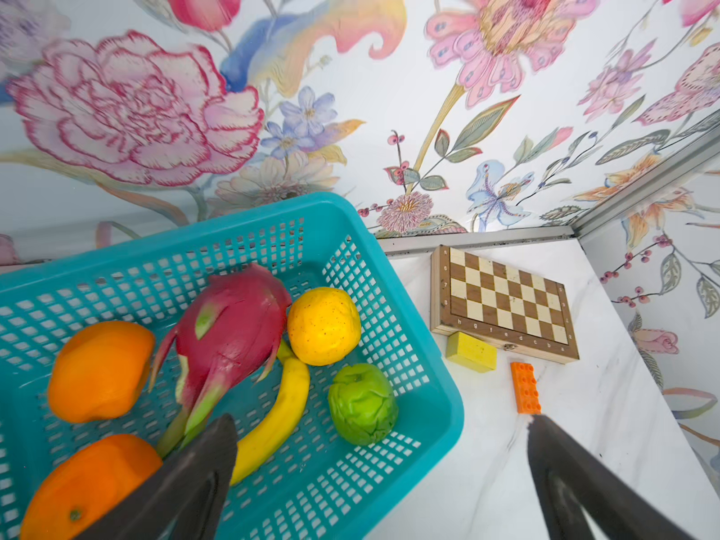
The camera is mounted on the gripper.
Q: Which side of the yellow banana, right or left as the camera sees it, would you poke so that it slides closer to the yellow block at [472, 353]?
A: left
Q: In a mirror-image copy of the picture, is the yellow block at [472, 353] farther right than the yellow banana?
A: no
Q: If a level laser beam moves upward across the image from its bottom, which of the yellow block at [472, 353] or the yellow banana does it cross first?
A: the yellow banana
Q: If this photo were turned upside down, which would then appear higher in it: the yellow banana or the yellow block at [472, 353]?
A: the yellow banana
